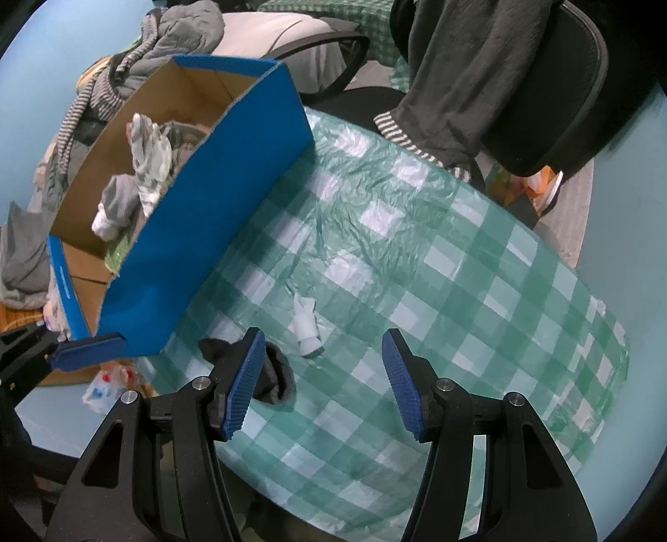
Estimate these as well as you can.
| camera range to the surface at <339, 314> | 22.3 cm |
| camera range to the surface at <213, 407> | 6.8 cm |
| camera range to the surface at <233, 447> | 21.2 cm |
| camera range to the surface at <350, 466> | 19.1 cm |
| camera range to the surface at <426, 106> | 43.8 cm |
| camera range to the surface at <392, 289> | 21.9 cm |
